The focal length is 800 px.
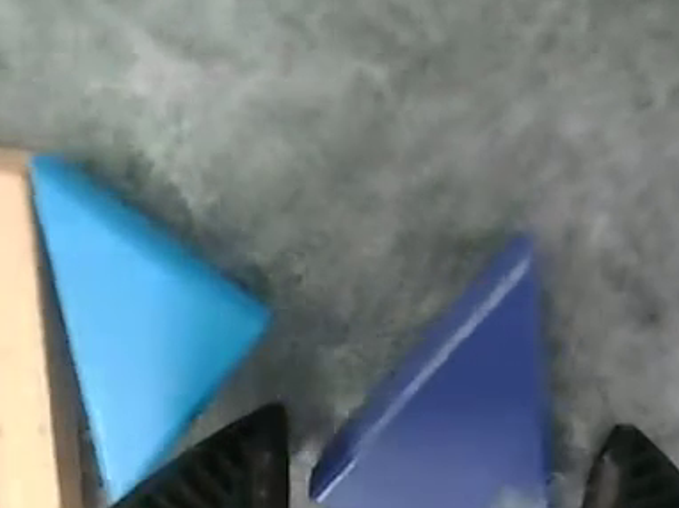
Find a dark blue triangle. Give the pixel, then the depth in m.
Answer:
[468,398], 0.109 m

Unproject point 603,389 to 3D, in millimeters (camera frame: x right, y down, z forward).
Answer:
(38, 19, 115)

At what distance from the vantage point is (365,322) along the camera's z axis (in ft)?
0.373

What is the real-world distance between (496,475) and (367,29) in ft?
0.206

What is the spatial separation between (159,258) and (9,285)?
0.020 meters

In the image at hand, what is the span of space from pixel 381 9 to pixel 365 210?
0.99 inches

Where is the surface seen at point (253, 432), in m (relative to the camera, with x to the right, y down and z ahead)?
(-0.012, 0.025, 0.111)

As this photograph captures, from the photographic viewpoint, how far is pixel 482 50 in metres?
0.100

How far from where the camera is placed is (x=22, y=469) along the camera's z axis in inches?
4.45

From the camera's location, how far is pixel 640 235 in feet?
0.351

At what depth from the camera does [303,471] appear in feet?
0.404

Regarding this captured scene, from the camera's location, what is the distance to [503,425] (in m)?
0.110

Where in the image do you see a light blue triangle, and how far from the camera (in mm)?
[141, 318], 102 mm

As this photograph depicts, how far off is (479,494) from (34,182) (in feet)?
0.240

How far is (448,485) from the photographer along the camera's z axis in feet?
0.373

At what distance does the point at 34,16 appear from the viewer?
0.332ft
